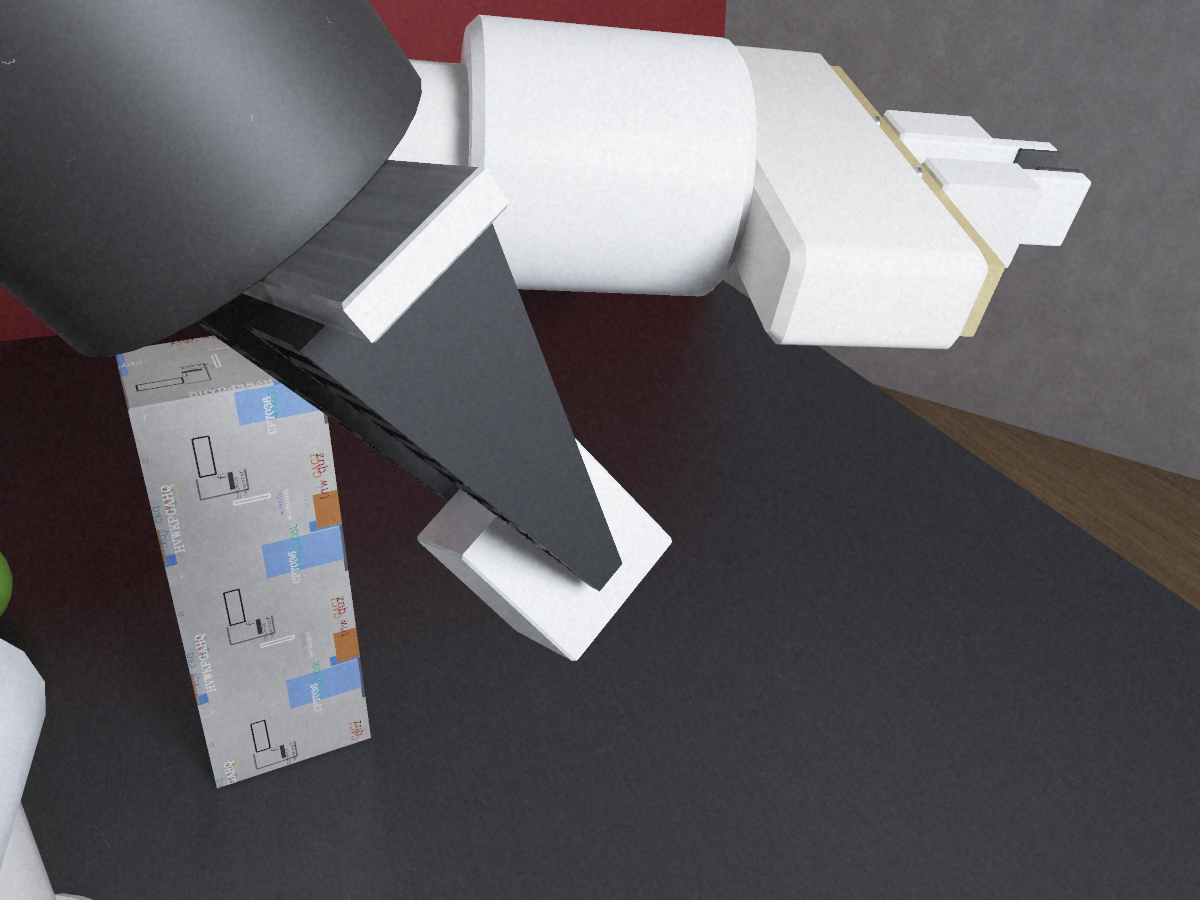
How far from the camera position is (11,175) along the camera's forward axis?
11.3 centimetres

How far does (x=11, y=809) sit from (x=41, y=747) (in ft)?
0.74

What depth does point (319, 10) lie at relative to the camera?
12.4cm

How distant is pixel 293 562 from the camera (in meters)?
0.44

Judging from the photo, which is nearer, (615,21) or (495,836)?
(495,836)

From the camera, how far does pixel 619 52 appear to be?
26.0 cm

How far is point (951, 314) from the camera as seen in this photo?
0.837 feet

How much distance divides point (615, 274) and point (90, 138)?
0.580 feet

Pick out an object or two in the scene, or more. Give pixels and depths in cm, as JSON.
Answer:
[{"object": "box", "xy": [249, 553], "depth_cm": 42.9}]

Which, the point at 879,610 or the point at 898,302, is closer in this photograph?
the point at 898,302

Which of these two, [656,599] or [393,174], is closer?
[393,174]

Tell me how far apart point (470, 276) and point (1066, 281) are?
8.076ft

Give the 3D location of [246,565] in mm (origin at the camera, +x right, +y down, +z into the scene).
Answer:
(-150, 49, 431)

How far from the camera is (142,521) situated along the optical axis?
681mm

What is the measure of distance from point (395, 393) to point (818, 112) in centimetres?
21.5

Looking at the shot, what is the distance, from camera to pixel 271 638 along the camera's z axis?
1.480 feet

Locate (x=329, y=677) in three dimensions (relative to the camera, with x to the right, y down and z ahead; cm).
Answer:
(-12.6, 10.6, 47.4)

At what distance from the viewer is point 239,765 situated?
472 millimetres
